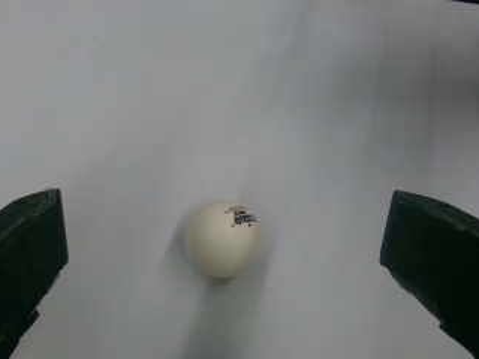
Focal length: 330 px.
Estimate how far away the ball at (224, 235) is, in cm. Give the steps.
Physical span ≈ 3.8 cm
Edges: (195, 265), (249, 211)
Span in the image = √((249 - 195)² + (265 - 211)²) = 76 px
Distance = focal length · physical span / span in the image = 330 · 3.8 / 76 = 16.5 cm
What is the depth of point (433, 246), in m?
0.072
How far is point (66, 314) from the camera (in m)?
0.176
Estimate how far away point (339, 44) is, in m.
0.277
